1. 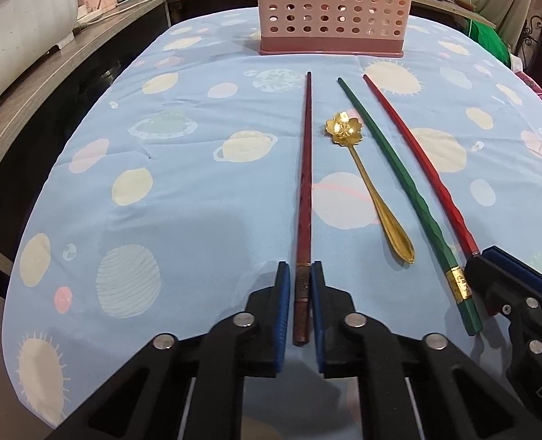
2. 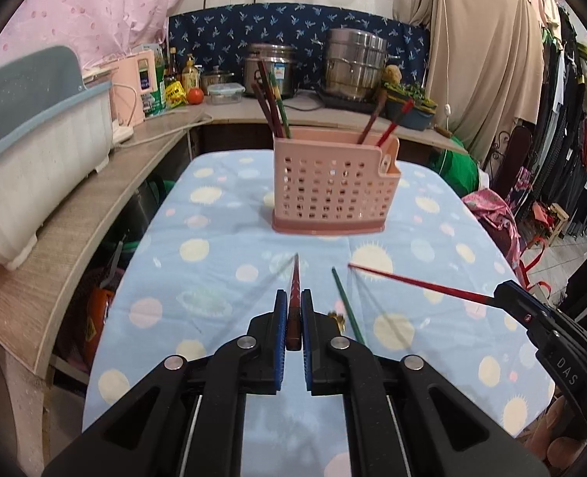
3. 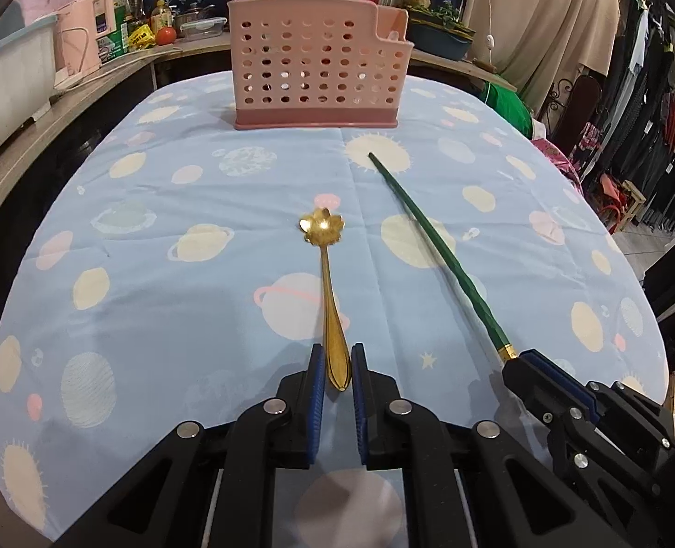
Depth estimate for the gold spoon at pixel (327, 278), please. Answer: 165 mm
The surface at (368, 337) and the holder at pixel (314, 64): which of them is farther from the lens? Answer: the holder at pixel (314, 64)
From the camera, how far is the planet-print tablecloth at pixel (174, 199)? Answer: 195 mm
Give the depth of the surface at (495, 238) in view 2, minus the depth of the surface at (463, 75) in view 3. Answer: 157 mm
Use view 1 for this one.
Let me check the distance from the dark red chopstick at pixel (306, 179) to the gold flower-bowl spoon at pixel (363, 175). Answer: 38 mm
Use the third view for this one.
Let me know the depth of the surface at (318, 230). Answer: 183 mm
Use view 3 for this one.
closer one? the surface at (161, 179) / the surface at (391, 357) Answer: the surface at (391, 357)
